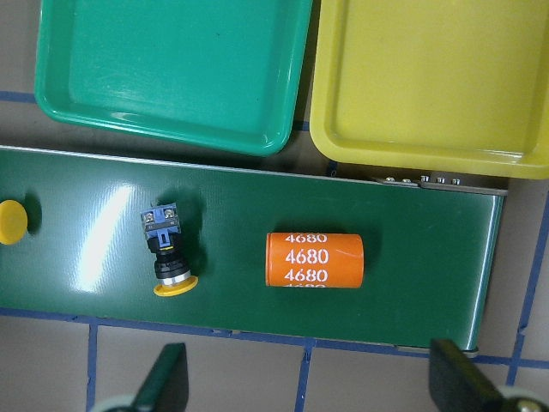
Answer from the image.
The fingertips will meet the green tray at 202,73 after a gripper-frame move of 8.7 centimetres left, 17.0 centimetres up and 25.9 centimetres forward.
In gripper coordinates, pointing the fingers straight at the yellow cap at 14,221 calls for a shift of 24.3 centimetres left and 2.8 centimetres up.
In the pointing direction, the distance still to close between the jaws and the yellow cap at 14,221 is 19.1 centimetres.
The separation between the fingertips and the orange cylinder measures 16.6 centimetres.
